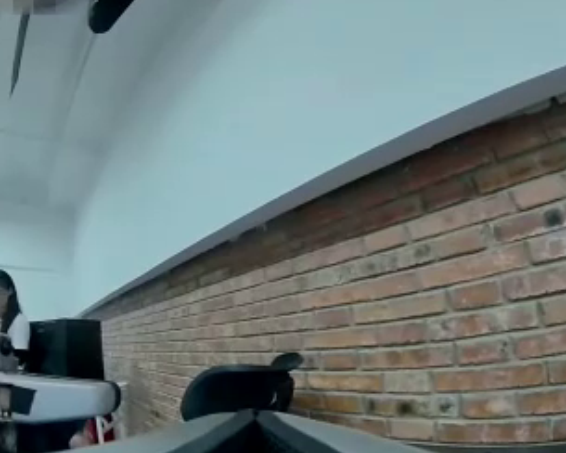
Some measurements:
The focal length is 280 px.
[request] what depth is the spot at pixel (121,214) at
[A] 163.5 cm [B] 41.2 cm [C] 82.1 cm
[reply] [A] 163.5 cm
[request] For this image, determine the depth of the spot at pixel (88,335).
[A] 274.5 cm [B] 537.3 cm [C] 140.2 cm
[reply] [C] 140.2 cm
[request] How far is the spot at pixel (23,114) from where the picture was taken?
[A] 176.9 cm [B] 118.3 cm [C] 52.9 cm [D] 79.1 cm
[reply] [A] 176.9 cm
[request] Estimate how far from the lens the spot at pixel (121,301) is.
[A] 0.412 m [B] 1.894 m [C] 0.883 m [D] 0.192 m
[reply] [B] 1.894 m
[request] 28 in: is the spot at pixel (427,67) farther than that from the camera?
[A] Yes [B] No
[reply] [B] No
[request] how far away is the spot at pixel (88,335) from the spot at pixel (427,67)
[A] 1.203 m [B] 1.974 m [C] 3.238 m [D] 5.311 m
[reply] [B] 1.974 m
